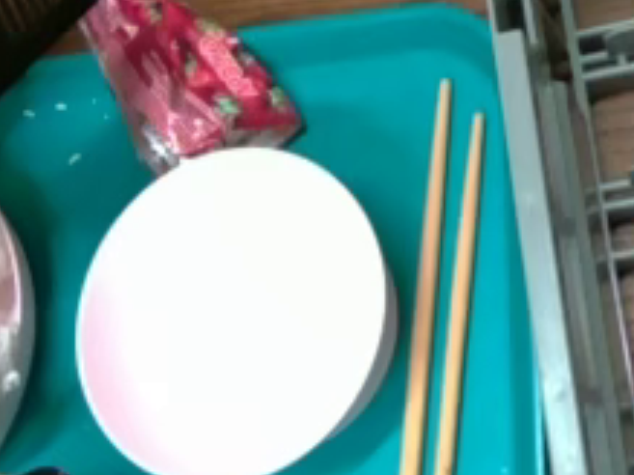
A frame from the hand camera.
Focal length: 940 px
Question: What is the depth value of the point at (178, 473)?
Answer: 13.5 inches.

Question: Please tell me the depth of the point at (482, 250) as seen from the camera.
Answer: 14.4 inches.

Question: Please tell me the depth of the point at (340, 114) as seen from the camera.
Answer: 16.0 inches.

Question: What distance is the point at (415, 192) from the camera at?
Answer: 15.1 inches.

